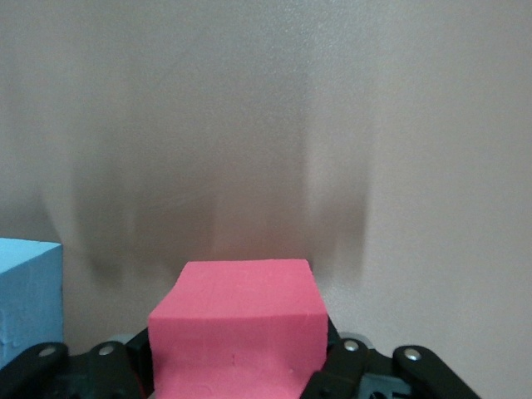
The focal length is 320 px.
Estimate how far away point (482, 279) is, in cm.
16.6
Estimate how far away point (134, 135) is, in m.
0.15
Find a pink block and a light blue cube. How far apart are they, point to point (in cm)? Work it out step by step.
Pink block: at (237, 330), depth ≈ 10.9 cm
Light blue cube: at (30, 263), depth ≈ 14.1 cm
Offset across the image ≈ 9.6 cm
Depth offset = 14.1 - 10.9 = 3.2 cm
Total distance = √(offset across the image² + depth offset²) = √(9.6² + 3.2²) = 10.1 cm
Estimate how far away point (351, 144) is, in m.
0.15
